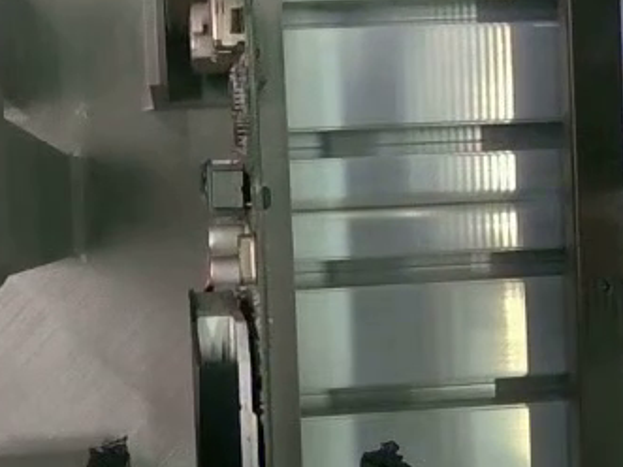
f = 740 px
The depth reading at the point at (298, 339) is twenty-three centimetres.
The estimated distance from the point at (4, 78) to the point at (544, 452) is twenty centimetres.
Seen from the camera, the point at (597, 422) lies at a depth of twenty-three centimetres.
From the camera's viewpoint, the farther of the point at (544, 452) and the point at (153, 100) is the point at (544, 452).
